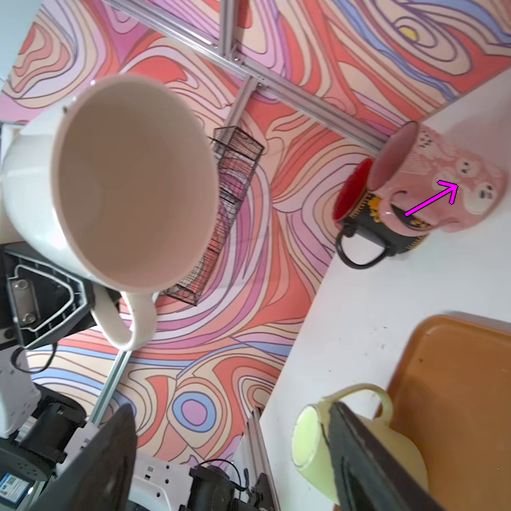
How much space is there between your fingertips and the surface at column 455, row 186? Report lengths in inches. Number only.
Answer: 14.1
